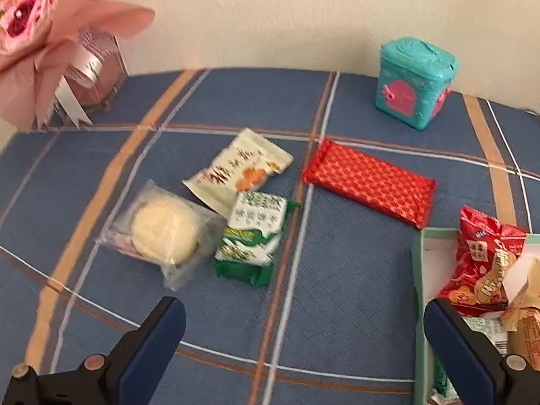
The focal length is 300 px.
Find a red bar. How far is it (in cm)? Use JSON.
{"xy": [369, 182], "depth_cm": 26.4}
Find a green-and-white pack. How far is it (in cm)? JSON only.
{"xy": [252, 237], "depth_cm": 22.0}
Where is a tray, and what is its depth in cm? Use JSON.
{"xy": [417, 266], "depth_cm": 21.2}
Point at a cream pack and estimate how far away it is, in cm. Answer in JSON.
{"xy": [238, 170], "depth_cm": 26.6}
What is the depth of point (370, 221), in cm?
25.4
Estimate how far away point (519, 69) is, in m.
0.314
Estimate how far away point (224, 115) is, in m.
0.341
